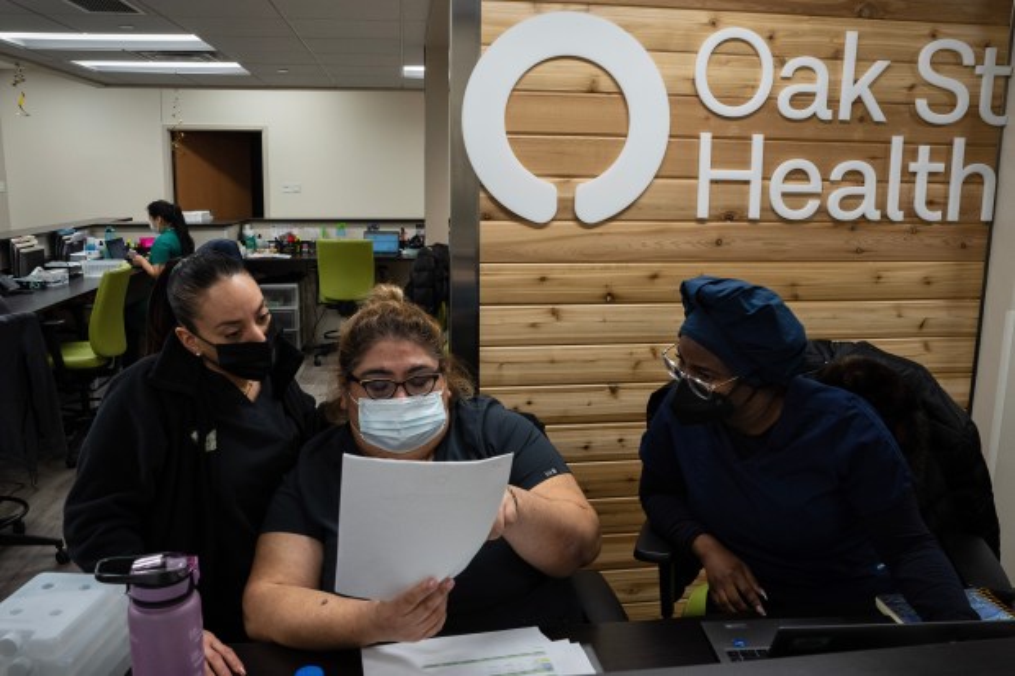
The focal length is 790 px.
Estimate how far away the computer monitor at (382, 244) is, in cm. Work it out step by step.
Endpoints: (364, 237), (400, 237)
Actual span ≈ 35.8 cm
Span in the image = 400 - 364 = 36 px
Distance from the camera = focal length × actual span / span in the image = 790 × 35.8 / 36 = 785.6 cm
